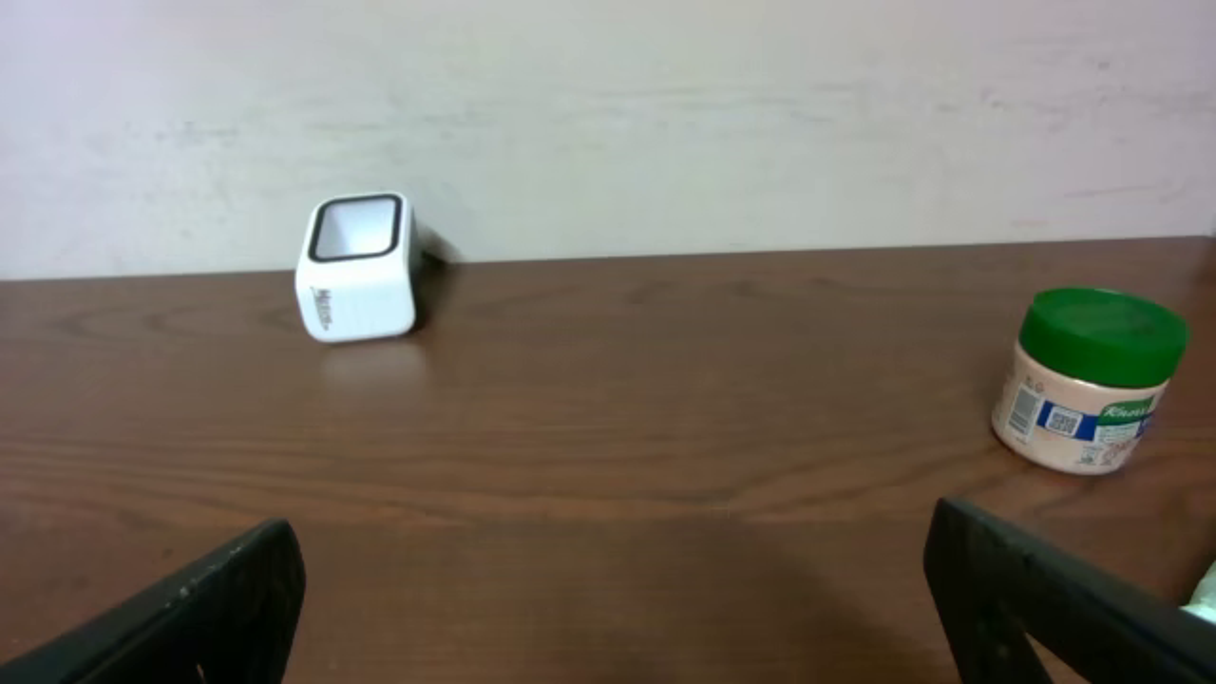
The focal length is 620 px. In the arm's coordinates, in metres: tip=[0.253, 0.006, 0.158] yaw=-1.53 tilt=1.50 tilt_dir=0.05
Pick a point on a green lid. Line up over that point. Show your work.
Green lid: pixel (1108, 339)
Going straight down, the gripper lands: below the image
Error right in the image ≈ 0.240 m
Error up in the image ≈ 0.197 m
Image right, in the arm's axes = (cos(yaw), sin(yaw)) = (cos(-1.53), sin(-1.53)) = (0.041, -0.999)
Image up, in the arm's axes = (-sin(yaw), cos(yaw)) = (0.999, 0.041)
Move = error right × image right + error up × image up = 0.240 × (0.041, -0.999) + 0.197 × (0.999, 0.041) = (0.207, -0.232) m
Target = tip + move = (0.253, 0.006) + (0.207, -0.232) = (0.460, -0.226) m
Length of the move = √(0.207² + (-0.232)²) = 0.311 m
Lined up before the move (within 0.02 m)? 0.311 ≥ 0.02, so no
